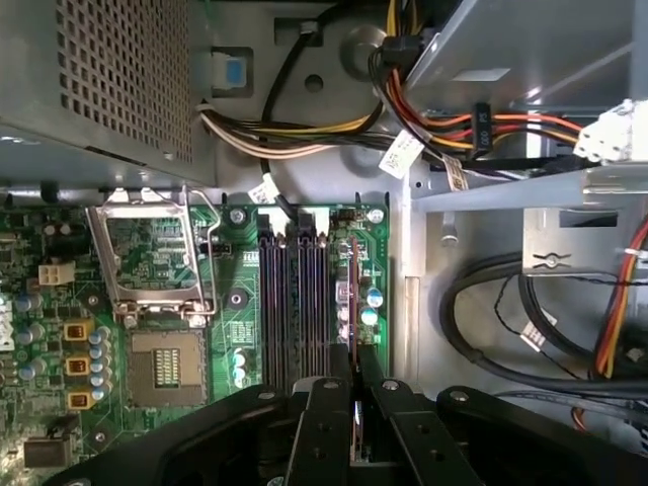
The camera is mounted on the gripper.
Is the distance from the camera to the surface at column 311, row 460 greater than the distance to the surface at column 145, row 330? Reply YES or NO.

NO

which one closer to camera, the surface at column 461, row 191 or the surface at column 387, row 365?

the surface at column 461, row 191

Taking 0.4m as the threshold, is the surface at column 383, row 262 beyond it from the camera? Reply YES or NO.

NO

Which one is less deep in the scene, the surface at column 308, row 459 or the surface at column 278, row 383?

the surface at column 308, row 459

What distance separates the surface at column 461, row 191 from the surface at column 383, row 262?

0.079m

